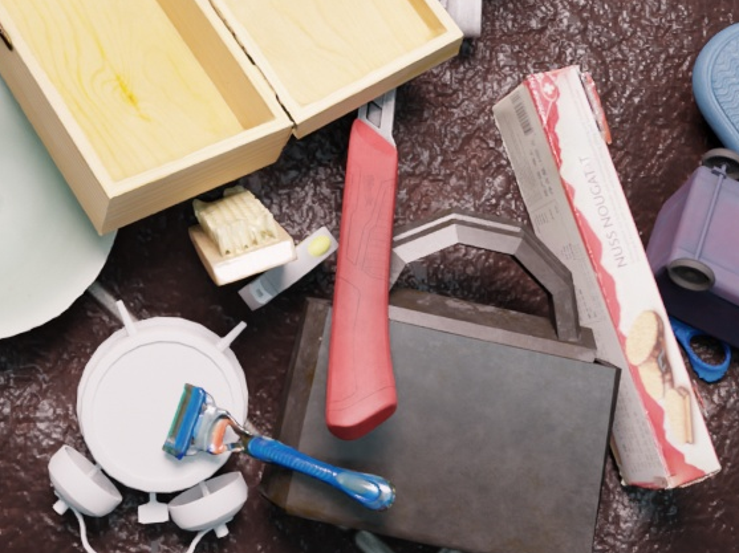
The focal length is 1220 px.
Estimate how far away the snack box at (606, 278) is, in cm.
79.5
